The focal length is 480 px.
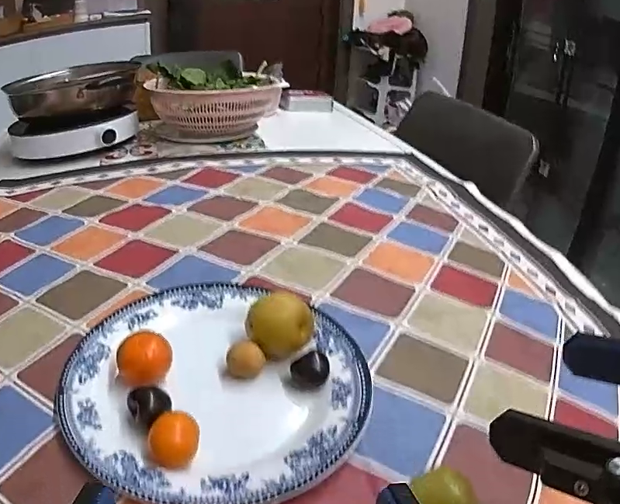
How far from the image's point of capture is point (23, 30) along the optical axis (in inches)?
63.37

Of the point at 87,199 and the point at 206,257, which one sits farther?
the point at 87,199

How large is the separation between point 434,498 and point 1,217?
0.618 meters

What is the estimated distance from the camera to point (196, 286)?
0.406m

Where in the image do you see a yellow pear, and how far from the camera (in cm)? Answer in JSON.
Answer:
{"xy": [279, 323], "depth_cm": 33.4}

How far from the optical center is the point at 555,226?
1667 mm

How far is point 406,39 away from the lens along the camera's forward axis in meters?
2.083

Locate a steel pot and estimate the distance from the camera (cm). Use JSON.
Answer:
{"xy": [71, 89], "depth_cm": 69.6}

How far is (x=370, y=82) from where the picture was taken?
7.245 feet

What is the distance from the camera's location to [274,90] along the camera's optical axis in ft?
2.738

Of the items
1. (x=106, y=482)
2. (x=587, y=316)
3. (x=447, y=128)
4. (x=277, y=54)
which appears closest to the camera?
(x=106, y=482)

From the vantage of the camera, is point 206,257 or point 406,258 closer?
point 206,257

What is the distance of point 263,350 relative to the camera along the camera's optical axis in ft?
1.109

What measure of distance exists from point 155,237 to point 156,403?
10.86 inches

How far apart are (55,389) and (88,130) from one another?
55.5cm

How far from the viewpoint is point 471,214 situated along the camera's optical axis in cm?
66.8

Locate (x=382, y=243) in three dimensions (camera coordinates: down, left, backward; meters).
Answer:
(-0.012, -0.083, -0.547)

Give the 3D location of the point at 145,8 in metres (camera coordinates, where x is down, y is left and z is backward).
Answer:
(-1.150, 0.679, -1.891)

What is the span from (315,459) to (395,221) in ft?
1.288

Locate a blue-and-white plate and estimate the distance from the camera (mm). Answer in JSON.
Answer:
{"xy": [88, 415], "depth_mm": 273}
